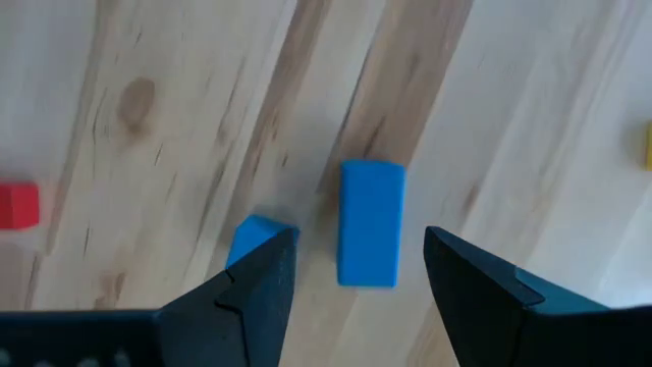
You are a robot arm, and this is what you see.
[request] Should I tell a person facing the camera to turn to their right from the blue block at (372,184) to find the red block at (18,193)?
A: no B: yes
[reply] B
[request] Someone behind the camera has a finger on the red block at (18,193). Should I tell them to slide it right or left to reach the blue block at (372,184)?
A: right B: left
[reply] A
